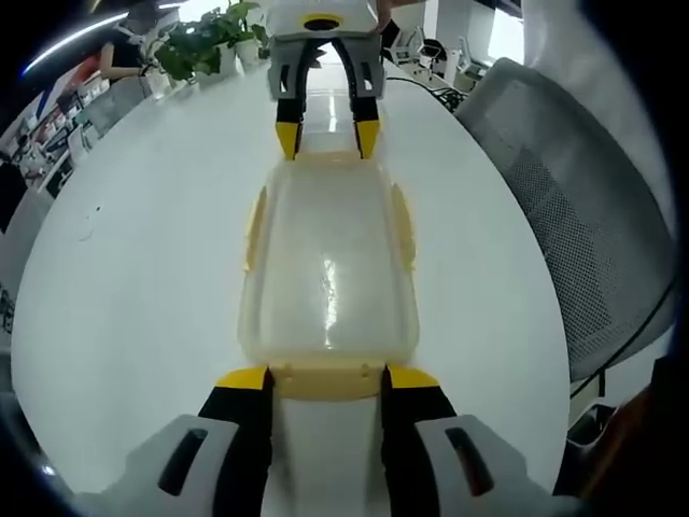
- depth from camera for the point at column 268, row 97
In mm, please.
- I'd say 325 millimeters.
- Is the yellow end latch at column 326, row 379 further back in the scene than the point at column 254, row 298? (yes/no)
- No.
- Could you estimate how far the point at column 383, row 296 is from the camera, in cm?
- It's roughly 13.7 centimeters from the lens.
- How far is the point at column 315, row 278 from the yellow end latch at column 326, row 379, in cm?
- About 6.2 centimeters apart.
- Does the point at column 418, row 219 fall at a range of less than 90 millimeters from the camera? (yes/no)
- No.
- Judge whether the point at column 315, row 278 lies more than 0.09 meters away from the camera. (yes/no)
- Yes.
